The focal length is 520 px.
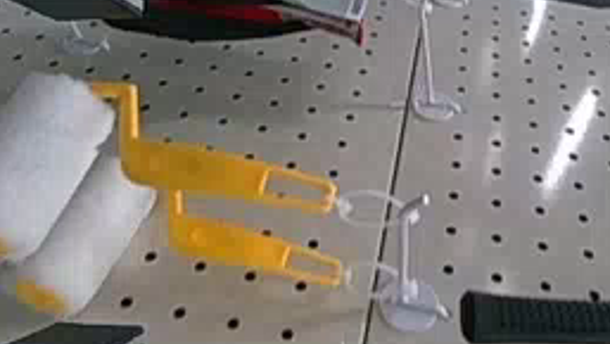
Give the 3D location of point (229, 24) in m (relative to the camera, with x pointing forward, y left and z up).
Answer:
(0.334, 0.047, 0.093)

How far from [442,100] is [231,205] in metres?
0.183

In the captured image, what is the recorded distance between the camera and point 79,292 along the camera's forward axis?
0.256 m

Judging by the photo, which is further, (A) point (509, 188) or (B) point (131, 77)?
(B) point (131, 77)

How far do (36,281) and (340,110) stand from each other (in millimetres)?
226

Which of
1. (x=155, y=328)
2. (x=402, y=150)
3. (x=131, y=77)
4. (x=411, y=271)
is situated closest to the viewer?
(x=155, y=328)

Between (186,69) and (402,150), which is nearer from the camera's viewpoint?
(402,150)

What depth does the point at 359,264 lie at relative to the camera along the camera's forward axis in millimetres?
301

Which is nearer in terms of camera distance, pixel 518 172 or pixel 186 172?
pixel 186 172

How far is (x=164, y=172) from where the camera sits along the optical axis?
0.765 feet

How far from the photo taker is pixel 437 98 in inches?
15.70

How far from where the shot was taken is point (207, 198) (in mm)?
336

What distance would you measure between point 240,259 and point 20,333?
0.370ft

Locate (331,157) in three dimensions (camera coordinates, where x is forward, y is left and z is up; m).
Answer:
(0.358, -0.019, 0.010)

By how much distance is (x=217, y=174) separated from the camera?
0.229m

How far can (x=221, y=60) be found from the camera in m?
0.432

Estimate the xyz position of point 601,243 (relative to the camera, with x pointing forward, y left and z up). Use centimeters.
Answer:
(30.6, -18.8, -4.6)

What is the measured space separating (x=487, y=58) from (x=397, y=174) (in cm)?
17.0

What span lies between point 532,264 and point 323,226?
5.10 inches

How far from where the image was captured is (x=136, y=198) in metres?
0.271

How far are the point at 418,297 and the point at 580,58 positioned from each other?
303 mm

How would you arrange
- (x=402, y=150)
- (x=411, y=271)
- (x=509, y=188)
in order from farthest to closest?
(x=402, y=150) > (x=509, y=188) > (x=411, y=271)

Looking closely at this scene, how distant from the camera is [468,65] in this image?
43.3cm
